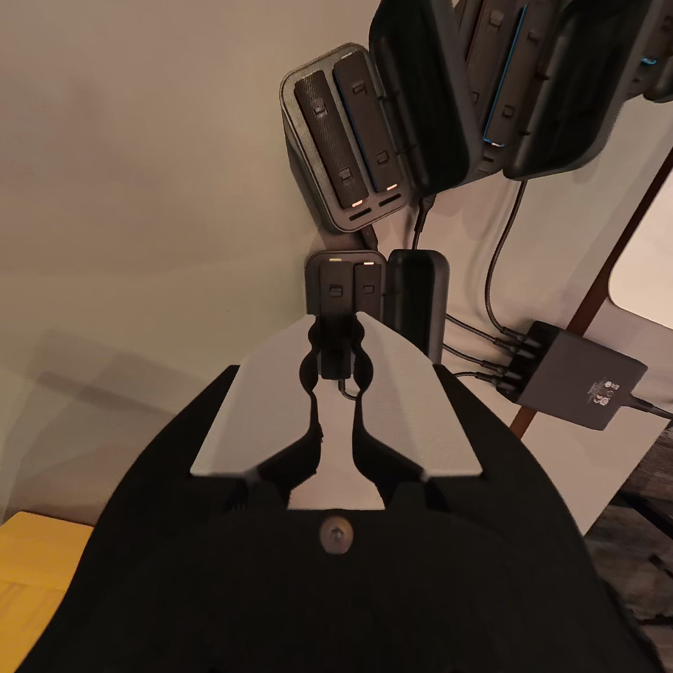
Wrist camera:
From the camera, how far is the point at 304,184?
18.8 cm.
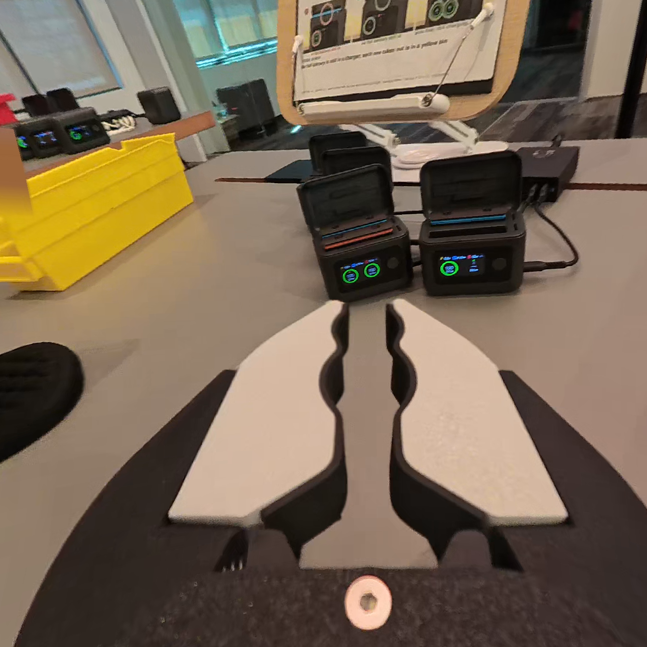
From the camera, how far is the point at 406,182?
52.3 cm.
